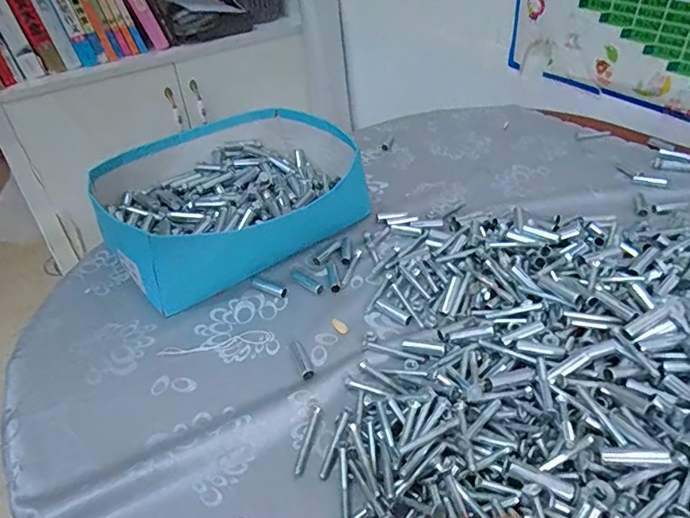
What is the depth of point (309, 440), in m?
0.39
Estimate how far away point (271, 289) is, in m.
0.53
